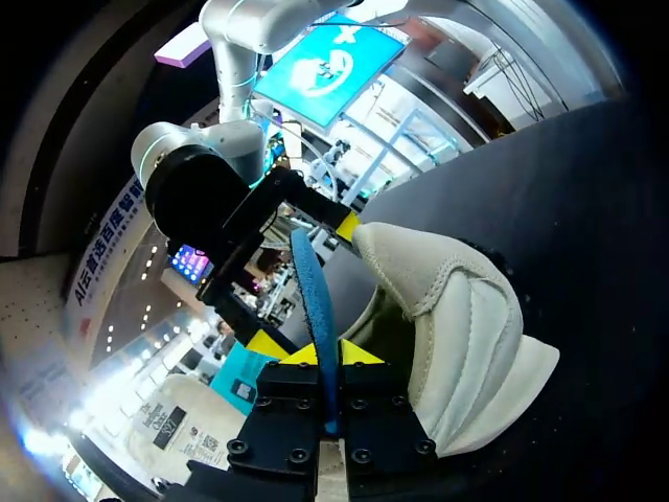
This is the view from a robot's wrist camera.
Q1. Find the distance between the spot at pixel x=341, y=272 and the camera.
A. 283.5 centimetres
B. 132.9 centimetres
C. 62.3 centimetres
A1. C

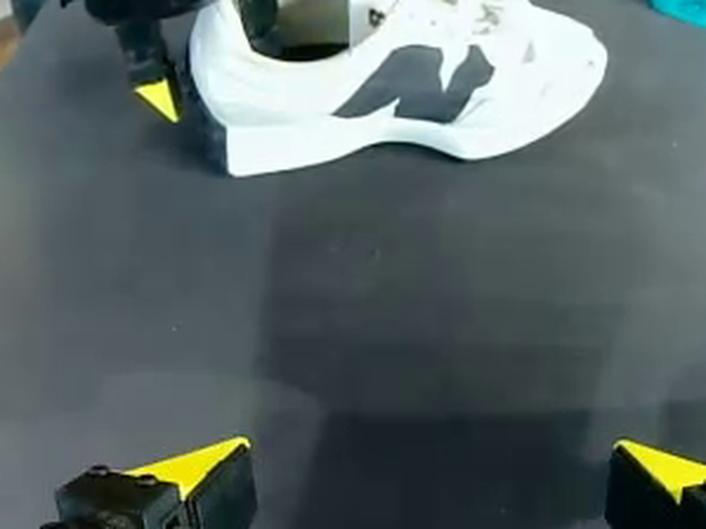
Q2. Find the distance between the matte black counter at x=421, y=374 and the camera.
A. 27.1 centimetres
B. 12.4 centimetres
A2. A

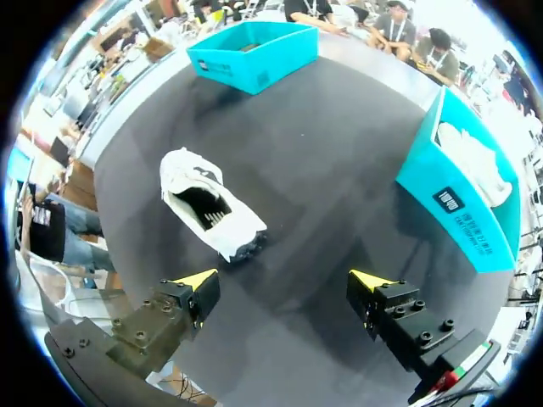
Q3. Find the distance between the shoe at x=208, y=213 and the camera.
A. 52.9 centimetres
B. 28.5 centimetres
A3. B

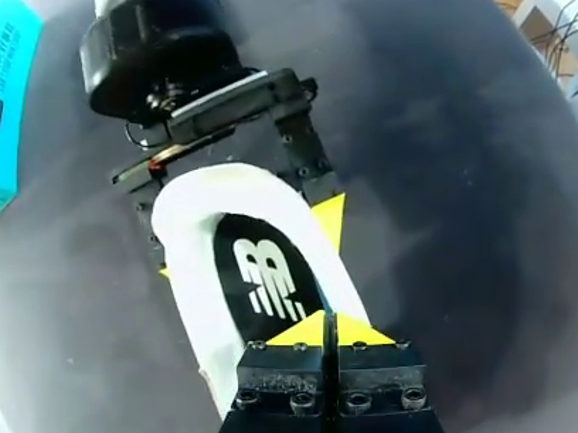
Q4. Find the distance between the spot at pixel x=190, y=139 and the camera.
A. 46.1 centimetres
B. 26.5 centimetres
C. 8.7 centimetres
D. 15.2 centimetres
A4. D

